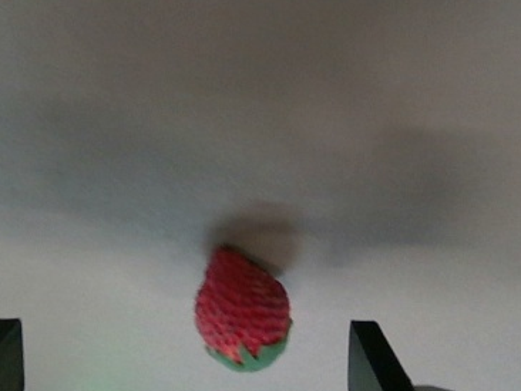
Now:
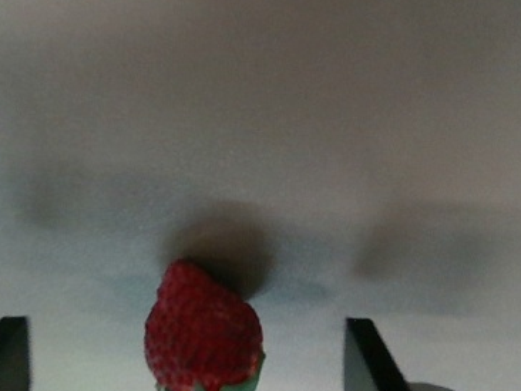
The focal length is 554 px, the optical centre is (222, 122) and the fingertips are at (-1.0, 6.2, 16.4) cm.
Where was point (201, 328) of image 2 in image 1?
[242, 302]
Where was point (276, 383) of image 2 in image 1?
[302, 341]
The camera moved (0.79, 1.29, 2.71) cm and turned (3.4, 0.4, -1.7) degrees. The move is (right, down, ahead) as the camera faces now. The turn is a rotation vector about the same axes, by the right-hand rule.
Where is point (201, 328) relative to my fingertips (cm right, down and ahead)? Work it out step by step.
Same point in image 1: (242, 302)
Lens distortion: small
With the camera's turn undone = (242, 302) rotated by (-3.4, -0.4, 1.7) degrees = (233, 340)
Parallax in x = 233 - 201 = 32 px
Pixels from centre = 233 - 222 = 11 px
Depth = (focal length * move right - pixels from centre * move ahead) / parallax = (554 * 0.79 - 11 * 2.71) / 32 = (437.66 - 29.81) / 32 = 407.85 / 32 = 12.7 cm
Right of the camera = (x - centre x) * depth / focal length = (201 - 222) * 12.7 / 554 = -0.5 cm
Down from the camera = (y - centre y) * depth / focal length = (328 - 122) * 12.7 / 554 = 4.7 cm
From the fingertips = (right, down, depth) - fingertips = (-0.5, 4.7, 12.7) - (-1.0, 6.2, 16.4) = (0.5, -1.5, -3.7) cm
Between the fingers? maybe
